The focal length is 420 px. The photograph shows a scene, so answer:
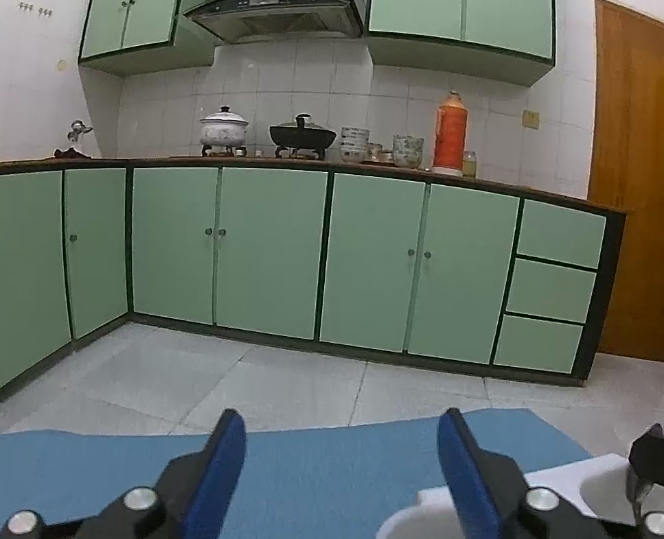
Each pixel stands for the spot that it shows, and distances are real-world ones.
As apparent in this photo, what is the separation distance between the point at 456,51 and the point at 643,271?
1.560 m

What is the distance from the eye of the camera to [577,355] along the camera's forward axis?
1.533 metres

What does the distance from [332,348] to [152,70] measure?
6.320 ft

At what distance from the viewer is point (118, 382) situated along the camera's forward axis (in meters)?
1.335

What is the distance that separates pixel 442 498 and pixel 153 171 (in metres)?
1.887

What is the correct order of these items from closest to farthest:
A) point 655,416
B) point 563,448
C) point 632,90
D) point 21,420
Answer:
point 563,448 → point 21,420 → point 655,416 → point 632,90

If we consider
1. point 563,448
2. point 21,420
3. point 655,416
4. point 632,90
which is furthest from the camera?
point 632,90

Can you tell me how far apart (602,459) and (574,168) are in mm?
2170

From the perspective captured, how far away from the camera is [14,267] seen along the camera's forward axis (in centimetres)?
112.8

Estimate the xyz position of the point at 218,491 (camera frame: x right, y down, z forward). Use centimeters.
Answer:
(-2.7, 5.0, 8.5)

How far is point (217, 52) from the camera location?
2.117 meters

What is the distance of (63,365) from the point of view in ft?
4.571

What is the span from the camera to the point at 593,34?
1710mm

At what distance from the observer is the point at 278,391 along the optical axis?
1414 mm

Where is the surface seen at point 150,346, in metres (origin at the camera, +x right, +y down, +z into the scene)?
(-0.773, 0.312, 1.660)

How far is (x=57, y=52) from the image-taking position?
1638mm

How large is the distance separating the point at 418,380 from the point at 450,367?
0.174m

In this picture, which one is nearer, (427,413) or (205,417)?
(205,417)

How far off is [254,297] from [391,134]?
105.0cm

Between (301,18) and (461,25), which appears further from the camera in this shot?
(301,18)

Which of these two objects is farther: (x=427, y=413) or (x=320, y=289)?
(x=320, y=289)

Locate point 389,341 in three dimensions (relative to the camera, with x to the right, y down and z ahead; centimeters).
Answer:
(23.3, 28.8, 168.2)

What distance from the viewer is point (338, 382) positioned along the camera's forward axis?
4.958ft
